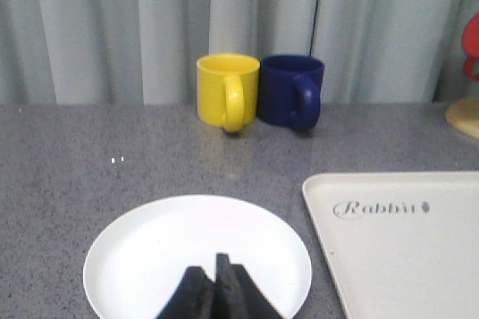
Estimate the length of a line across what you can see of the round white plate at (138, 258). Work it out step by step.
True size ≈ 18.7 cm
Edges: (83, 277), (306, 249)
Size in the image = √((306 - 83)² + (277 - 249)²) = 225 px
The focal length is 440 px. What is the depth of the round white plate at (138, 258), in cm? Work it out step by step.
Depth = focal length × true size / size in the image = 440 × 18.7 / 225 = 36.6 cm
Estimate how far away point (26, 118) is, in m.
0.650
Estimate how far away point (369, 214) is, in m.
0.446
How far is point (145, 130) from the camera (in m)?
0.617
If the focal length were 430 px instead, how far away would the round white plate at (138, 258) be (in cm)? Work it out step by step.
Depth = focal length × true size / size in the image = 430 × 18.7 / 225 = 35.7 cm
